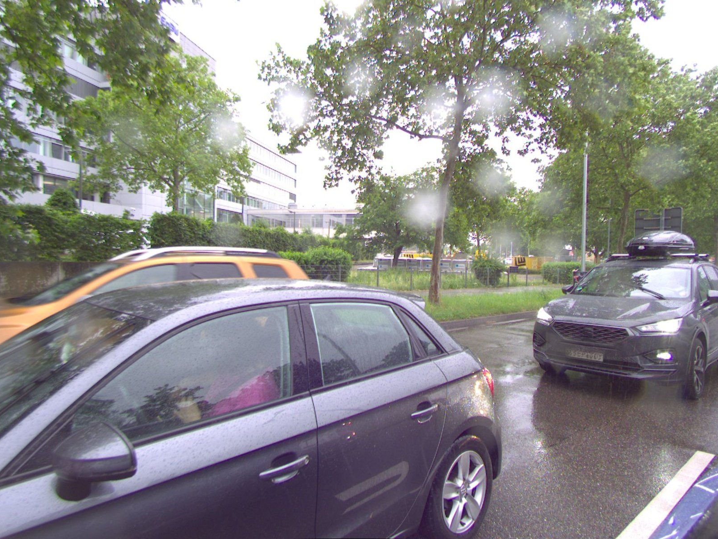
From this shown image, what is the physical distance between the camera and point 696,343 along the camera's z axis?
508 cm

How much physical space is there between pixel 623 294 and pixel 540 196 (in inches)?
856

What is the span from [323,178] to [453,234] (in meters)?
21.1

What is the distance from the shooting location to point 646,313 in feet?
17.0

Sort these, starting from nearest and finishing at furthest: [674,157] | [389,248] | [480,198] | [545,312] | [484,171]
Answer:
[545,312]
[480,198]
[484,171]
[674,157]
[389,248]

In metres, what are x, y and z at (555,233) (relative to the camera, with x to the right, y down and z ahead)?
(20.40, -3.60, 46.42)

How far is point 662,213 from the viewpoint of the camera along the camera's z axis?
1146 inches

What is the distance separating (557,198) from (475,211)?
31.6 feet

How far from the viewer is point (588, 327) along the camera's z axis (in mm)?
5429

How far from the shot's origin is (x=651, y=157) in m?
22.2

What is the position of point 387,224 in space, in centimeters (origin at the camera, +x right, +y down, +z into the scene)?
(215, -332, 3403)

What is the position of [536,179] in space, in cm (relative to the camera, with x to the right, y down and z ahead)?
(965, -470, 2429)

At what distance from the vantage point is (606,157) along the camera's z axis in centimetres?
2275

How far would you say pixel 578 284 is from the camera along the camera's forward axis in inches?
272

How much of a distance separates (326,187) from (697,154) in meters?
21.5

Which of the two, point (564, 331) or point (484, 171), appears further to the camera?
point (484, 171)

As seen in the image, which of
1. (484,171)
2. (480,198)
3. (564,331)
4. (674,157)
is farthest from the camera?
(674,157)

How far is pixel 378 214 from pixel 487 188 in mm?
16554

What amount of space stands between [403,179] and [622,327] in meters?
31.6

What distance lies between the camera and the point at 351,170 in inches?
590

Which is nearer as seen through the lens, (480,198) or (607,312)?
(607,312)

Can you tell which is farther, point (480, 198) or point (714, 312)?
point (480, 198)

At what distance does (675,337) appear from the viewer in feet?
16.4
